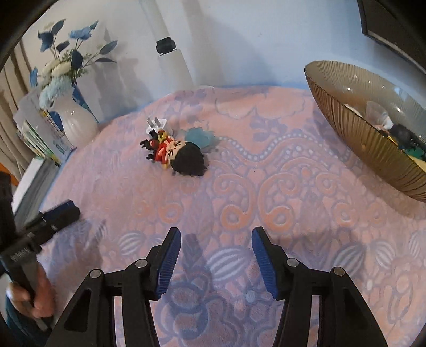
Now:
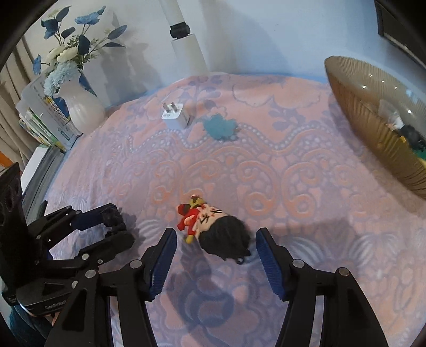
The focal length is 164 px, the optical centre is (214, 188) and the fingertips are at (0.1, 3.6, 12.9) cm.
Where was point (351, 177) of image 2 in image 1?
[335, 184]
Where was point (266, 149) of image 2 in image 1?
[245, 161]
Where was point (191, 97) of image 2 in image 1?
[176, 112]
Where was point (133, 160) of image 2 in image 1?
[119, 175]
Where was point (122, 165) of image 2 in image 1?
[110, 180]
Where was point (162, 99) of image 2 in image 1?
[149, 114]
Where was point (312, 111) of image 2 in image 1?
[295, 120]
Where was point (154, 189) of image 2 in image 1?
[136, 204]
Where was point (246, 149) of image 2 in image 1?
[225, 162]
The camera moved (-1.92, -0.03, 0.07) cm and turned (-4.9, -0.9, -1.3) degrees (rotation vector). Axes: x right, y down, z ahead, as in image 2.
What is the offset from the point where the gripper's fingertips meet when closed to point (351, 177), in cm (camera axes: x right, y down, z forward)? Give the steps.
Match in image 1: (335, 184)
Lens distortion: too large to triangulate
Depth ≈ 11.9 cm
Right of the camera ≈ 13.3 cm
Down from the camera ≈ -1.1 cm
From the fingertips = (right, down, depth) − fingertips = (13.3, -1.1, 11.9) − (0.1, 3.6, 12.9) = (13.2, -4.7, -1.0) cm
Would closing now pinch that exact spot? no
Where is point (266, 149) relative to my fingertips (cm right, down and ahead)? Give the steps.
Match in image 1: (245, 161)
Lens distortion: too large to triangulate
Depth ≈ 16.1 cm
Right of the camera ≈ 5.4 cm
Down from the camera ≈ -4.1 cm
From the fingertips = (right, down, depth) − fingertips = (5.4, -4.1, 16.1) − (0.1, 3.6, 12.9) = (5.3, -7.7, 3.2) cm
Would closing now pinch that exact spot? no
